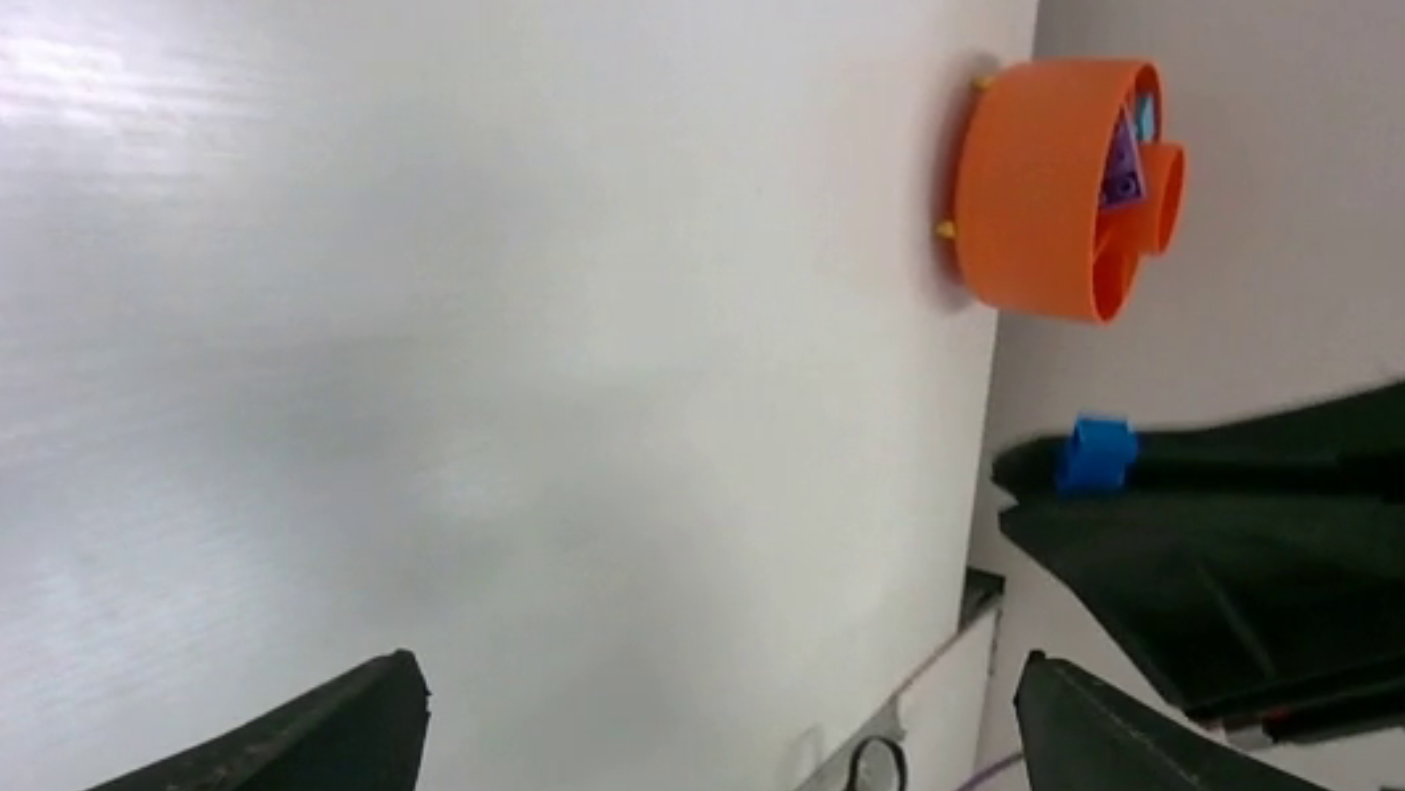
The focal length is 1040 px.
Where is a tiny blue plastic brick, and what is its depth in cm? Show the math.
Position in the image: (1104, 448)
Edge pixels: (1085, 491), (1114, 420)
Size in pixels = sqrt((1114 - 1085)^2 + (491 - 420)^2) = 77 px
Physical size: about 1.4 cm
Depth = focal length * physical size / size in pixels = 1040 * 1.4 / 77 = 18.9 cm
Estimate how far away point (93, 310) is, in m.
0.22
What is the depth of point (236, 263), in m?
0.25
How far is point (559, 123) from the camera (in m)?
0.33
